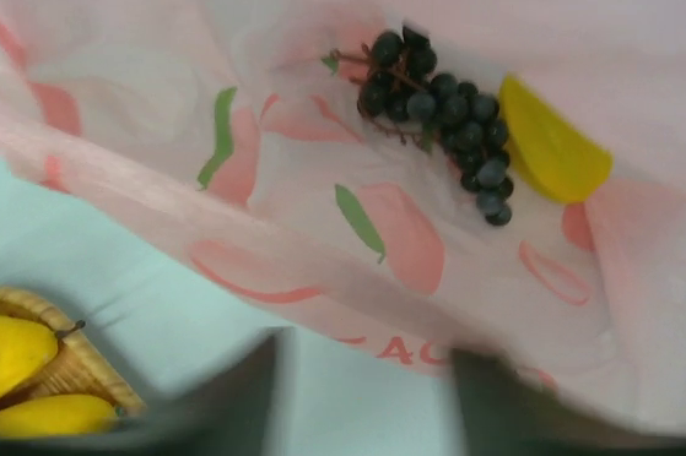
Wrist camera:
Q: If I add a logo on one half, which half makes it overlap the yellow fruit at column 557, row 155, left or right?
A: Right.
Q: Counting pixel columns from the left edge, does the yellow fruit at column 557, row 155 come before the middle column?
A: No.
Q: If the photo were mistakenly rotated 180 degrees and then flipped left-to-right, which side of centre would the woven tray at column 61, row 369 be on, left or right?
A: Left.
